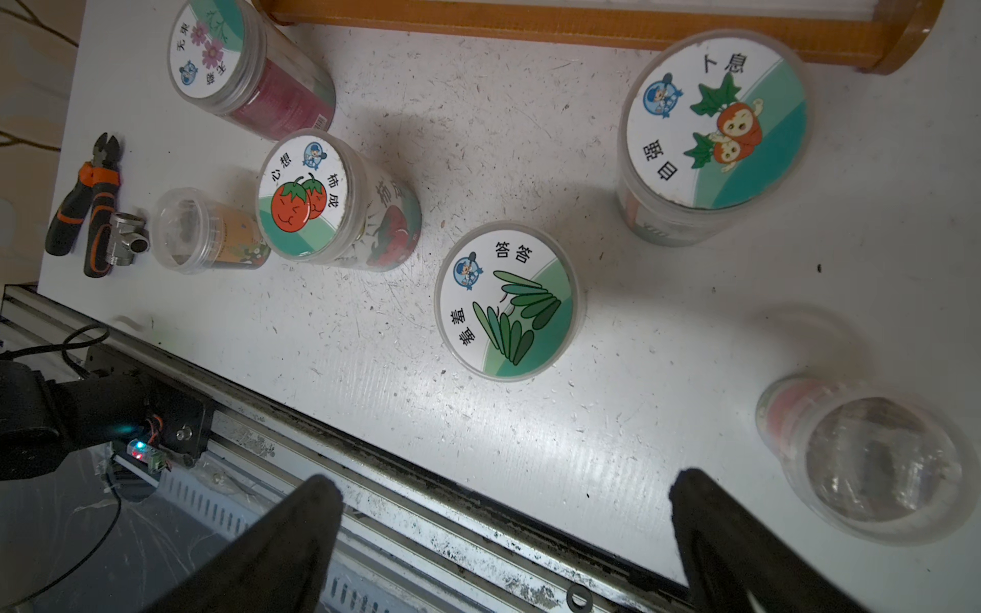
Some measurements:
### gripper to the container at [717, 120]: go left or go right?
right

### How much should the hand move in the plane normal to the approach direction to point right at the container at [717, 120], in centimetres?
10.1 cm to the right; 8.6 cm up

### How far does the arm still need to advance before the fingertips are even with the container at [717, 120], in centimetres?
11.7 cm

